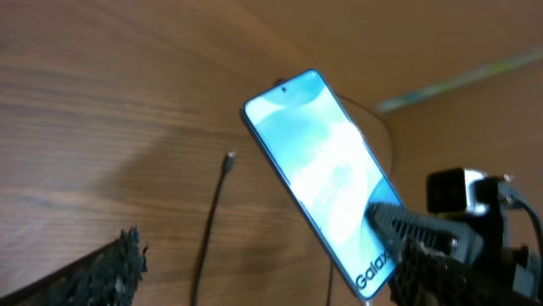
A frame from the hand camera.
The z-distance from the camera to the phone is 19.5 cm.
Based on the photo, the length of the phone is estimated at 15.7 cm.
